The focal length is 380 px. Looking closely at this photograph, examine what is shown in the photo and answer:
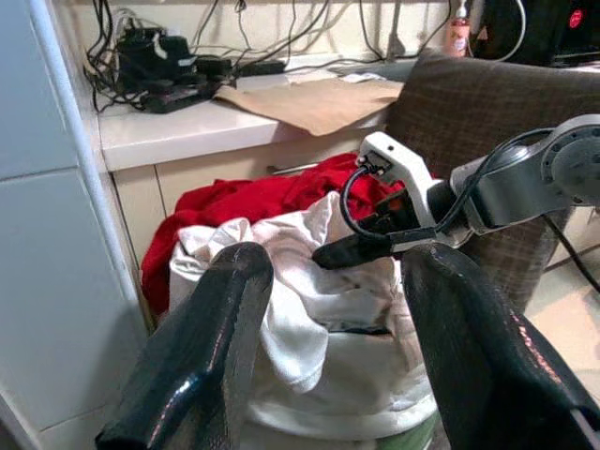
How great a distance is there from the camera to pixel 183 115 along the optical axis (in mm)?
667

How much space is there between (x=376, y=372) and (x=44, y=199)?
29.4 centimetres

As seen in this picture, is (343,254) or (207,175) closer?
(343,254)

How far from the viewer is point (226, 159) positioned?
2.041ft

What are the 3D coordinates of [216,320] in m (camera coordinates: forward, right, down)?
(0.065, -0.015, 0.016)

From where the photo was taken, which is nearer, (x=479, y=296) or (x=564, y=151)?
(x=479, y=296)

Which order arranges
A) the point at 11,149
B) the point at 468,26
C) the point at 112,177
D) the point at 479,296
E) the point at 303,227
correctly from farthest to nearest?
the point at 468,26 > the point at 112,177 > the point at 303,227 > the point at 11,149 > the point at 479,296

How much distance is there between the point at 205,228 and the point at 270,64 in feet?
2.926

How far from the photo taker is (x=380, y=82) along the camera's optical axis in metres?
0.974

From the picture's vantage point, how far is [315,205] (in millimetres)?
412

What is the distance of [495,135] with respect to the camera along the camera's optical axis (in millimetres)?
568

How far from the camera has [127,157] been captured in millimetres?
533

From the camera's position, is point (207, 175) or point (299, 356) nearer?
point (299, 356)

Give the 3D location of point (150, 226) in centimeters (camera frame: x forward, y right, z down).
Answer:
(59.1, -23.8, 0.3)

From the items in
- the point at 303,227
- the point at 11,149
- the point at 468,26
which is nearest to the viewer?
the point at 11,149

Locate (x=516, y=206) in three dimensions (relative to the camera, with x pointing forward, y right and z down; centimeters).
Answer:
(28.0, 15.6, -1.3)

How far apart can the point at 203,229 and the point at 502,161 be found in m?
0.284

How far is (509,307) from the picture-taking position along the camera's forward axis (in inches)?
2.63

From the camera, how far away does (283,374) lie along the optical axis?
274 millimetres

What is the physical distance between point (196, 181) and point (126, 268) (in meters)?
0.291

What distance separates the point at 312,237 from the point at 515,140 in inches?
7.73

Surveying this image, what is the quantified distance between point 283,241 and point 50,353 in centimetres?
22.4

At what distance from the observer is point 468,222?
30.0cm
